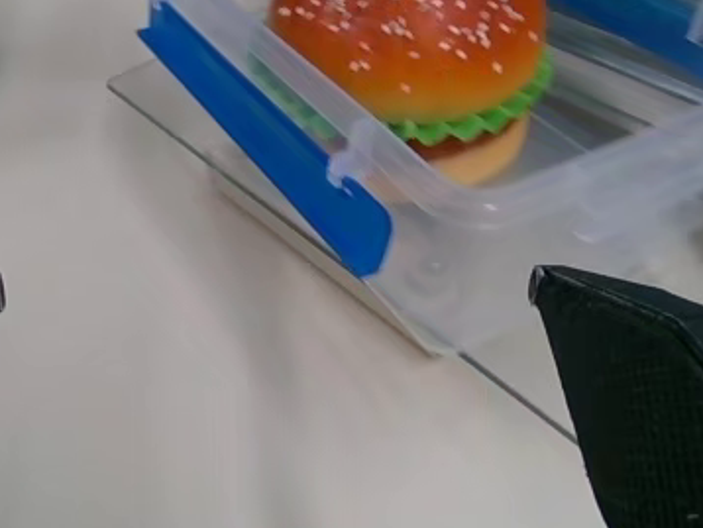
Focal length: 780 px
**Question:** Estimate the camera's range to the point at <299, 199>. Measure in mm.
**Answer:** 223 millimetres

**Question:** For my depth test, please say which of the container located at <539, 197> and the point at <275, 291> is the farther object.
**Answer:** the point at <275, 291>

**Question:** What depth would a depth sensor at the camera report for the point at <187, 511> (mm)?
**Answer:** 219 millimetres

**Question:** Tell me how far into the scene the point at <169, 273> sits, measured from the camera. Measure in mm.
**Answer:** 283 millimetres

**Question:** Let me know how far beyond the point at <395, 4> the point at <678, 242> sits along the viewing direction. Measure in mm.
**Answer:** 58 millimetres

